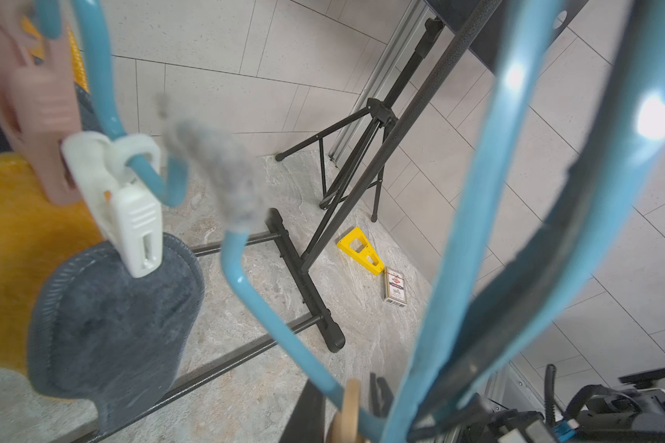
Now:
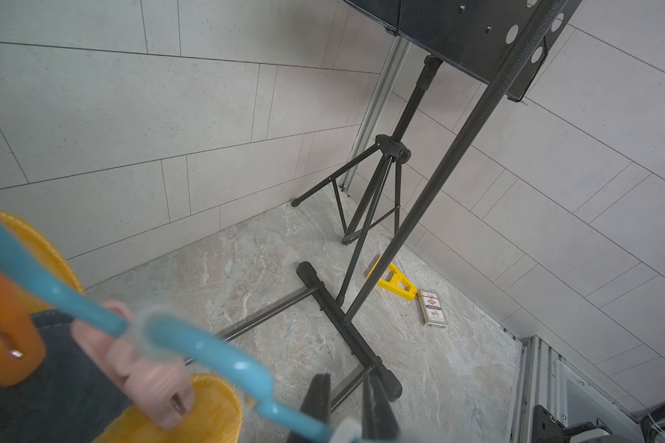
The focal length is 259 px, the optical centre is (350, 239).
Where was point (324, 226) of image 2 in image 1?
[305, 187]
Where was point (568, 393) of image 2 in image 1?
[505, 388]
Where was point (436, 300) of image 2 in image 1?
[401, 280]
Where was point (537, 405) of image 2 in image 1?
[475, 392]
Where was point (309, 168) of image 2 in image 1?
[298, 125]
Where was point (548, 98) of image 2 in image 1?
[540, 102]
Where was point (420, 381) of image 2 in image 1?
[368, 348]
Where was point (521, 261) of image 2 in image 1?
[487, 260]
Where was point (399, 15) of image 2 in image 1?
out of view
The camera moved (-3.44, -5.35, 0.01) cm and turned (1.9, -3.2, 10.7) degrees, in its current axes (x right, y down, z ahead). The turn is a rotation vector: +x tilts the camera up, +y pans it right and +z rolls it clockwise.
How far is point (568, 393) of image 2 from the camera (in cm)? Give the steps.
Same point in image 1: (505, 388)
Lens distortion: small, but non-square pixels can throw off triangulation
Depth ~ 65.4 cm
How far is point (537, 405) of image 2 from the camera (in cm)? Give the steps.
Same point in image 1: (475, 392)
Lens distortion: small, but non-square pixels can throw off triangulation
Depth ~ 58.3 cm
